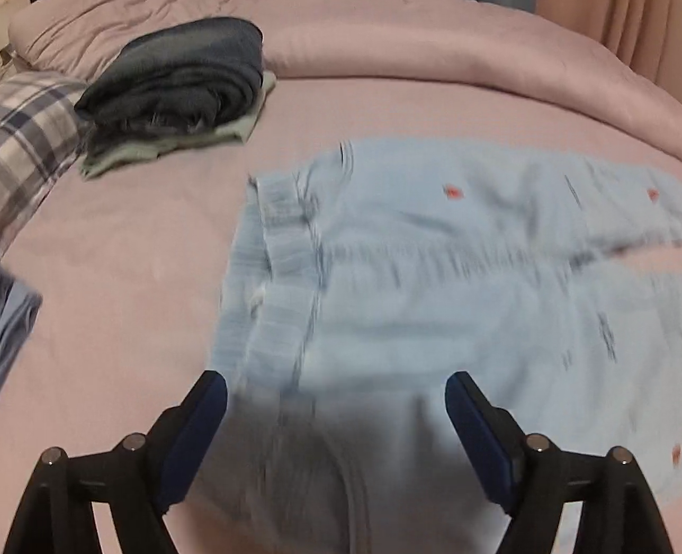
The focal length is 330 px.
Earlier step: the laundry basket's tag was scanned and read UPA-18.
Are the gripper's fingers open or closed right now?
The gripper is open, with a wide gap between its two fingers.
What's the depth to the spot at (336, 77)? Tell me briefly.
That's 0.44 meters.
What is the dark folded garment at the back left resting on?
It is resting on top of a pale green folded cloth on the bed.
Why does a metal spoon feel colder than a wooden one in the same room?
Metal conducts heat away from your hand faster than wood does, so it feels colder even at the same temperature.
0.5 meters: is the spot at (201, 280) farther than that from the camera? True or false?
False
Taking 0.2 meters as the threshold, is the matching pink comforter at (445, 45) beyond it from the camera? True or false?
True
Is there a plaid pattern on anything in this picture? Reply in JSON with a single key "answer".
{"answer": "yes"}
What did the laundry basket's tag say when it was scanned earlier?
The laundry basket's tag read UPA-18.
